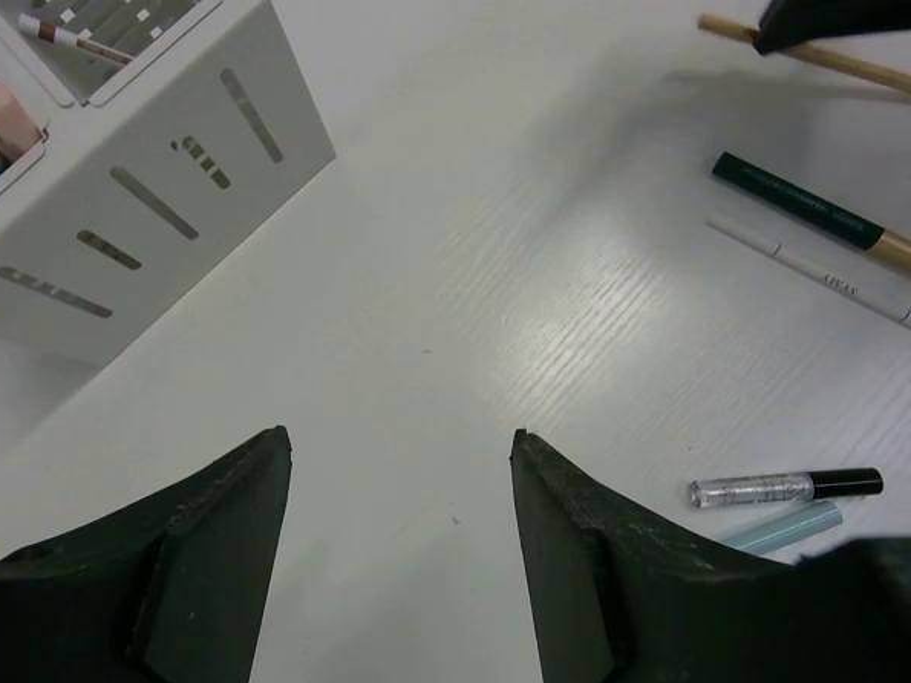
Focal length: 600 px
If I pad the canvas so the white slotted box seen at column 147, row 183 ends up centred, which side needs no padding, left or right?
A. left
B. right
B. right
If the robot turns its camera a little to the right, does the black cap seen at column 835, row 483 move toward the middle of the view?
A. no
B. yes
B. yes
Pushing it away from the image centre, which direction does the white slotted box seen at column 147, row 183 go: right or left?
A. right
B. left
B. left
